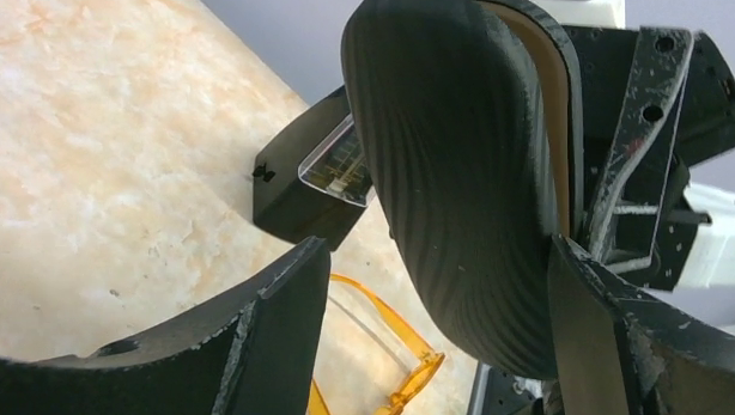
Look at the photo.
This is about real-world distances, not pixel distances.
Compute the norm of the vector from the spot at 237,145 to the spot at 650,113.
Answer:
Best guess: 0.425 metres.
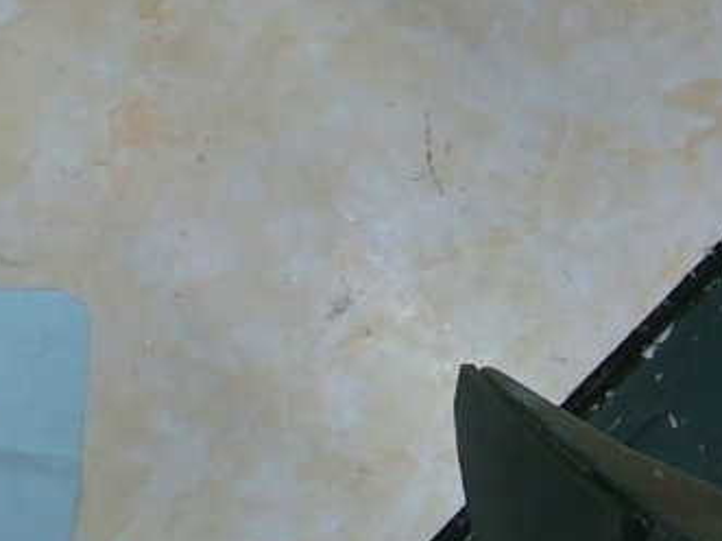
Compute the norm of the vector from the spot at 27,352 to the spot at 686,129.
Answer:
Best guess: 0.260 metres.
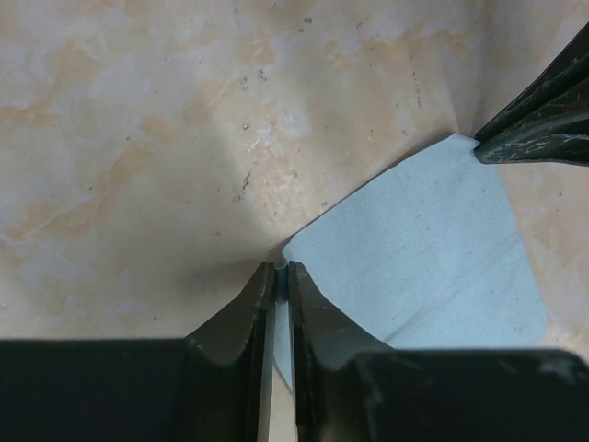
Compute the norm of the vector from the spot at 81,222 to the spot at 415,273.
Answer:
Best guess: 0.139 metres.
